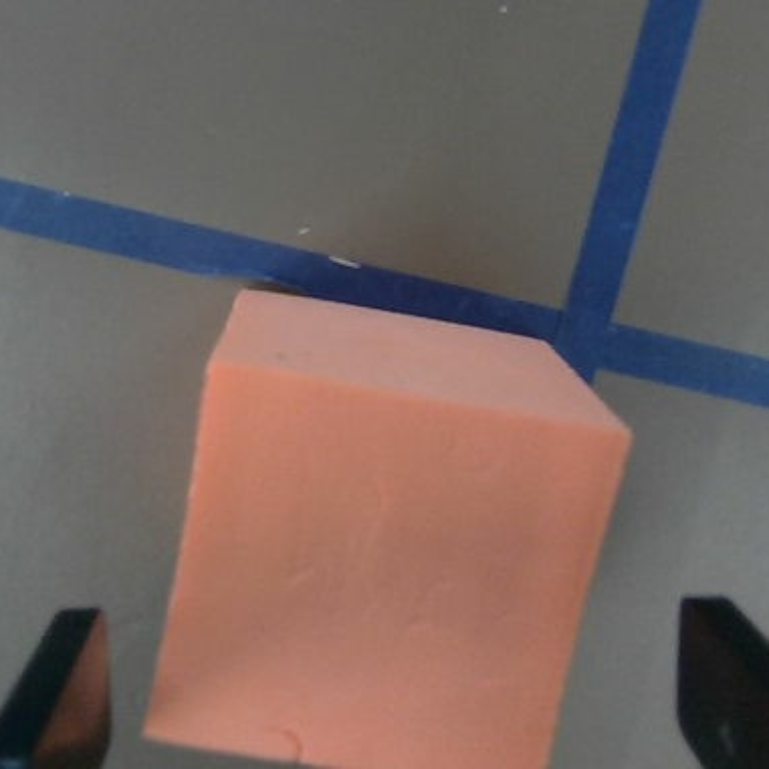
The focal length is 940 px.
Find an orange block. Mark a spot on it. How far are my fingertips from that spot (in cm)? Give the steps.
Where the fingertips would meet: pixel (386, 625), depth ~ 16.0 cm
Orange block: pixel (404, 477), depth ~ 13.3 cm
Forward = object depth - fingertip depth = 13.3 - 16.0 = -2.7 cm
Right of the fingertips ~ 0.0 cm
Down from the fingertips ~ -3.1 cm
Straight-line distance = sqrt(forward**2 + right**2 + down**2) = sqrt((-2.7)**2 + 0.0**2 + (-3.1)**2) = 4.1 cm
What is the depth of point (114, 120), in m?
0.185
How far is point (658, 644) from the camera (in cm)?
20.0
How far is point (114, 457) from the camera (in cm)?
19.6
